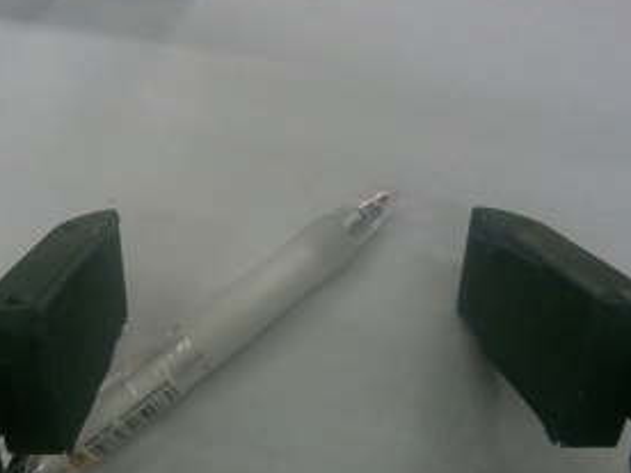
How far into the scene is the point at (552,250), counting from the camera?
(a) 1.9 inches (b) 3.1 inches (c) 1.2 inches
Answer: (b) 3.1 inches
Tell me if the point at (241,213) is nearer to the camera than 7 inches.
(a) No (b) Yes
Answer: (b) Yes
Let me know the depth of the point at (147,465).
(a) 2.3 inches (b) 3.6 inches
Answer: (b) 3.6 inches
For my depth test, please say which of the point at (552,211) and the point at (126,407) is the farther object.
(a) the point at (126,407) (b) the point at (552,211)
Answer: (b) the point at (552,211)
Check whether the distance from the camera to the point at (259,215) exceeds 1.8 inches.
(a) Yes (b) No
Answer: (a) Yes
Does the point at (380,259) sit beyond the 7.3 inches mark from the camera?
(a) Yes (b) No
Answer: (b) No
